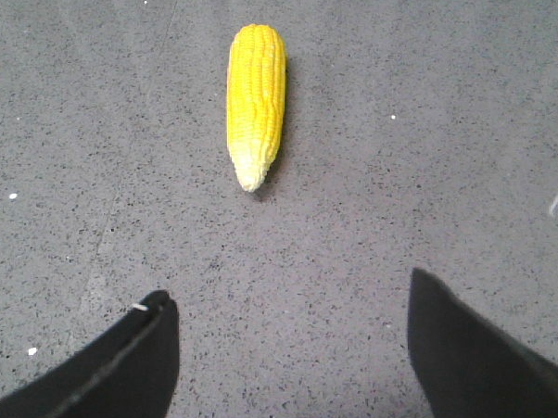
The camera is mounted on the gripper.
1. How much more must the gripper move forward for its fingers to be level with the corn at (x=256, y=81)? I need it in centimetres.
28.2 centimetres.
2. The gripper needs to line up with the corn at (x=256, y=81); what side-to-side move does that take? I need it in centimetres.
3.0 centimetres to the left.
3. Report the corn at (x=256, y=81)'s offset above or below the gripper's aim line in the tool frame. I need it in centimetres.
2.7 centimetres up.
